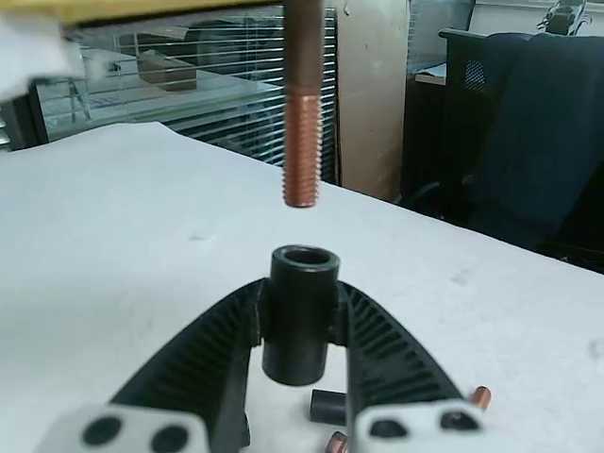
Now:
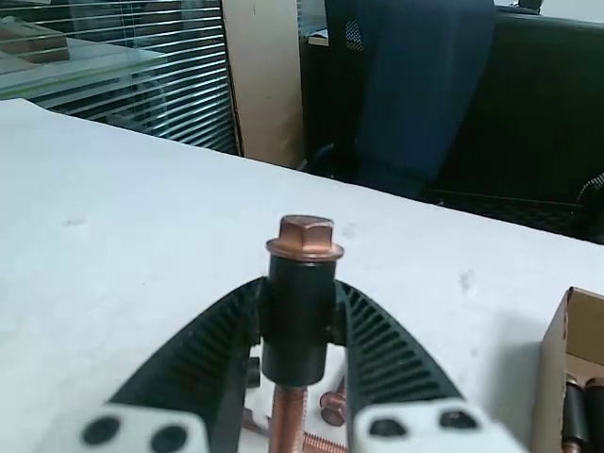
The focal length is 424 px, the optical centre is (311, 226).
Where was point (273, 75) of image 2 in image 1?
[378, 111]
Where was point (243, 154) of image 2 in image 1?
[340, 184]
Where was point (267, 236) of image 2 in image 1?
[374, 272]
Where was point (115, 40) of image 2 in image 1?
[237, 73]
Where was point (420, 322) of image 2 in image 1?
[542, 389]
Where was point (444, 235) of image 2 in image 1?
[568, 294]
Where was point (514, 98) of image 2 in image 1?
out of view
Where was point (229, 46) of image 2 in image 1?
[339, 81]
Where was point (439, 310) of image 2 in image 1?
[564, 379]
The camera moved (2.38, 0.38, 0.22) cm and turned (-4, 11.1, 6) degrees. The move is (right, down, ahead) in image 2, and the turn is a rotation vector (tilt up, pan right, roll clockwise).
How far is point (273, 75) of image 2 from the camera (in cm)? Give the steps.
Same point in image 1: (378, 111)
Lens distortion: small
With the camera's turn undone = (378, 111) rotated by (4, -11.1, -6) degrees = (282, 78)
Disparity in x = 282 − 273 = 9 px, too small to triangulate
Estimated depth ≈ 116.0 cm
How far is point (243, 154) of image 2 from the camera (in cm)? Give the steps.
Same point in image 1: (340, 184)
Lens distortion: small
With the camera's turn undone = (340, 184) rotated by (4, -11.1, -6) degrees = (251, 155)
Disparity in x = 251 − 243 = 8 px, too small to triangulate
Estimated depth ≈ 111.3 cm
